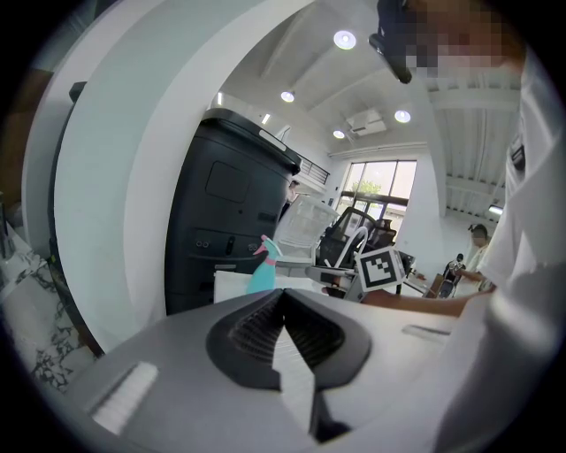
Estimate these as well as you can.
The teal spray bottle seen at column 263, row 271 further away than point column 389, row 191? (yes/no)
no
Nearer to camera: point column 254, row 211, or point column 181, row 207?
point column 181, row 207
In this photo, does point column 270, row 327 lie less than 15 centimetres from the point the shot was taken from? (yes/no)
yes
